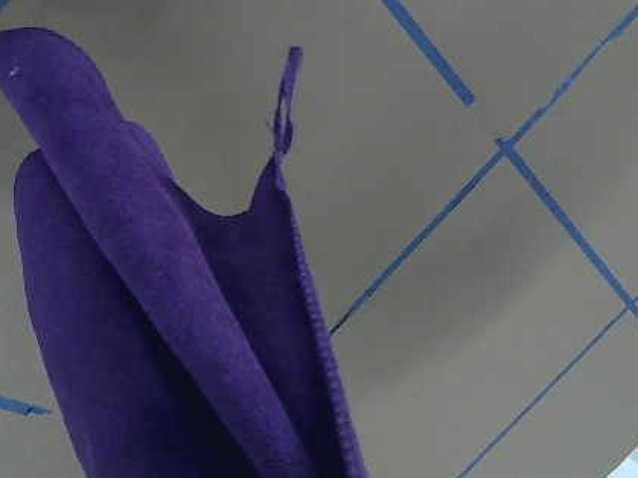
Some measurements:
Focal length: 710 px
Give me the range from the camera to the spot at (478, 256).
(a) 32 centimeters
(b) 104 centimeters
(c) 47 centimeters
(d) 70 centimeters
d
Between the spot at (478, 256) and the spot at (375, 125), how far is it?
(a) 12 centimeters
(b) 22 centimeters
b
closer to camera: the spot at (188, 49) or the spot at (375, 125)?
(a) the spot at (375, 125)
(b) the spot at (188, 49)
b
The spot at (523, 41) vs the spot at (535, 427), which is nearer the lens?
(a) the spot at (523, 41)
(b) the spot at (535, 427)
a
